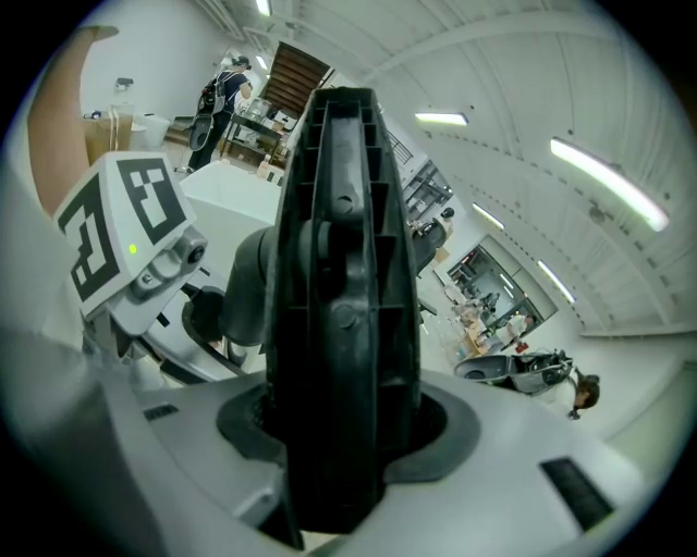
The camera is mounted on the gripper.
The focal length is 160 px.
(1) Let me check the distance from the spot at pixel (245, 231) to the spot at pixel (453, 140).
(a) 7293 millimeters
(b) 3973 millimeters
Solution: (b) 3973 millimeters
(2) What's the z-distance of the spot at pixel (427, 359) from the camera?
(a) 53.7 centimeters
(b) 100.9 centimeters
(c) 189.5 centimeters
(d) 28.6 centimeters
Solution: (c) 189.5 centimeters
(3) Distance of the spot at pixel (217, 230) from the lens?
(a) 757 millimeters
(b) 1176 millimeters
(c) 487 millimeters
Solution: (a) 757 millimeters
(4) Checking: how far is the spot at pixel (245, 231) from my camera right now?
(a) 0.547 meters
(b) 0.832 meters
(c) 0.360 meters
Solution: (b) 0.832 meters
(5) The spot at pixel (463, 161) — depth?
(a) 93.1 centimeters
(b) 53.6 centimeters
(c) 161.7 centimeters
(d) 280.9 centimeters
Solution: (d) 280.9 centimeters
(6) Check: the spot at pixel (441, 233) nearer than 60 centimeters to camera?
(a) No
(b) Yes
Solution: (a) No
